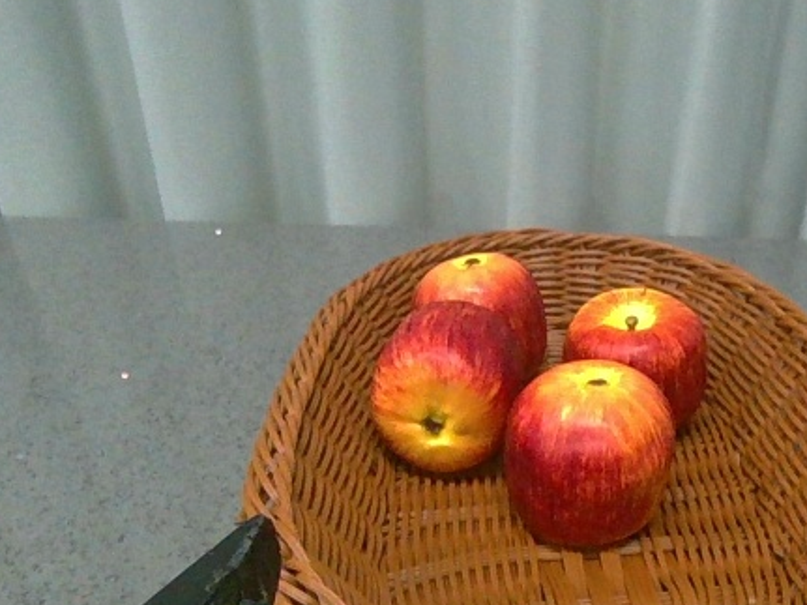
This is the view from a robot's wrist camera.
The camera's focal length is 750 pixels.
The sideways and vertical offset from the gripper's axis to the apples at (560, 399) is 1.0 cm right and 8.1 cm down.
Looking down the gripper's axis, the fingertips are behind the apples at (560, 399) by 16.1 cm.
